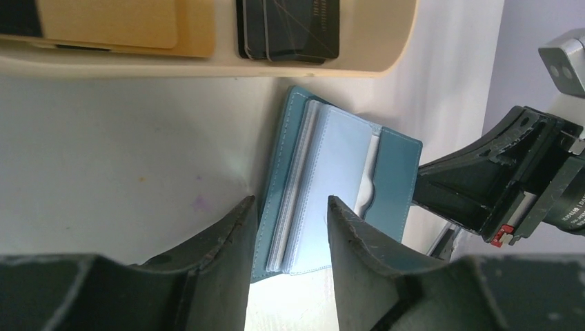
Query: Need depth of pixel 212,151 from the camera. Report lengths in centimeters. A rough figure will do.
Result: Approximately 13 cm.
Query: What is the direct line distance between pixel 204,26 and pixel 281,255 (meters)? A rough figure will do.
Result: Approximately 0.12 m.
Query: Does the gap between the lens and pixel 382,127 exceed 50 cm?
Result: No.
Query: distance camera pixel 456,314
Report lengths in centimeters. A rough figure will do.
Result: Approximately 3 cm.
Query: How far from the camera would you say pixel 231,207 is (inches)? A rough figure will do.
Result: Approximately 6 in.
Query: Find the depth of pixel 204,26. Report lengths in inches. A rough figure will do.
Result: Approximately 4 in.
